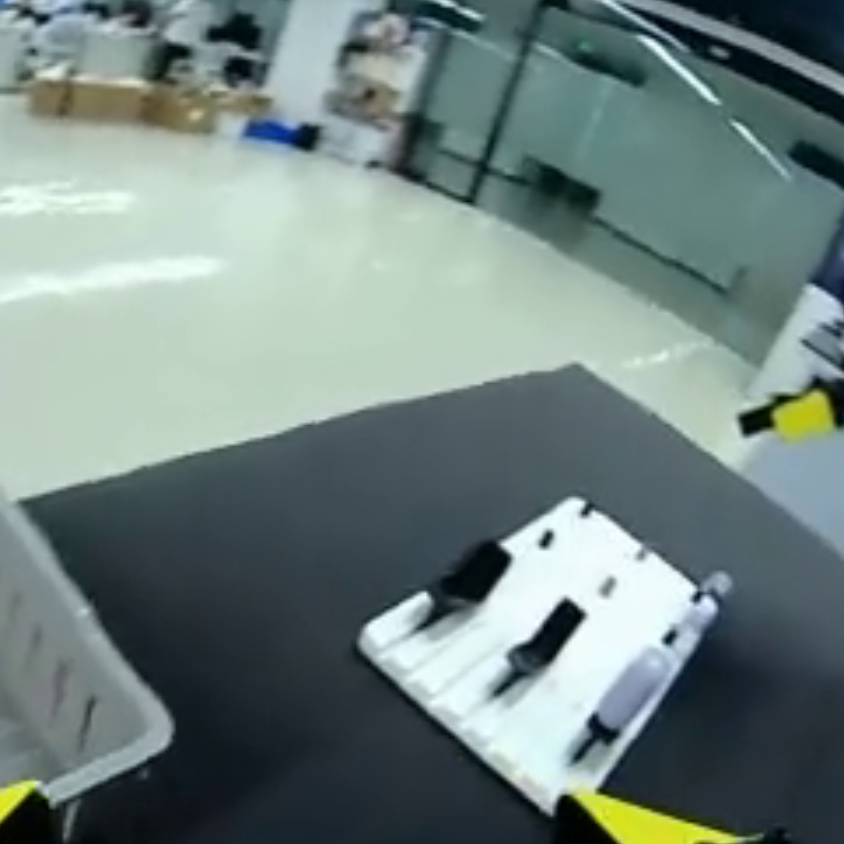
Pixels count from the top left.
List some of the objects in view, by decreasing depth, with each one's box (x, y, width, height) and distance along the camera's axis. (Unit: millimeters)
1. cardboard box: [144, 84, 73, 49], 4795 mm
2. white desk: [77, 28, 81, 53], 4744 mm
3. cardboard box: [67, 81, 84, 42], 4615 mm
4. white plastic tray: [357, 497, 343, 315], 517 mm
5. black handled tool: [413, 539, 98, 95], 439 mm
6. black handled tool: [490, 599, 95, 101], 414 mm

